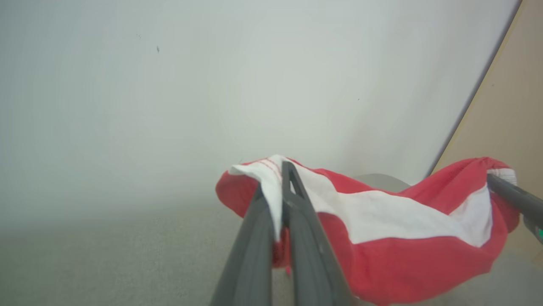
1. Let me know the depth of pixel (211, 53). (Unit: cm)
41.0 cm.
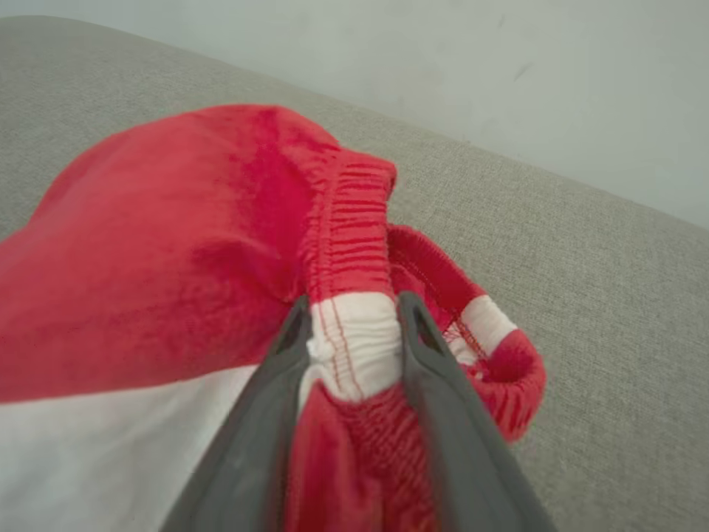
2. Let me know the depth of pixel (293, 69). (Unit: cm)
47.9 cm.
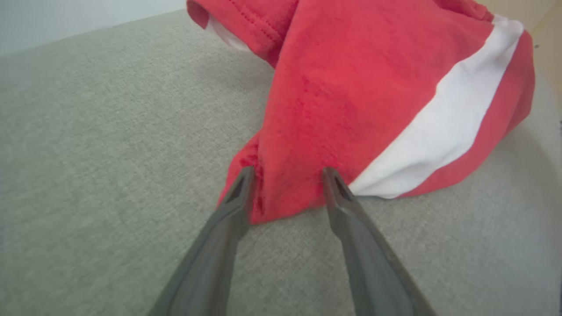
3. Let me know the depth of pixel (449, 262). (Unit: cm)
11.3 cm.
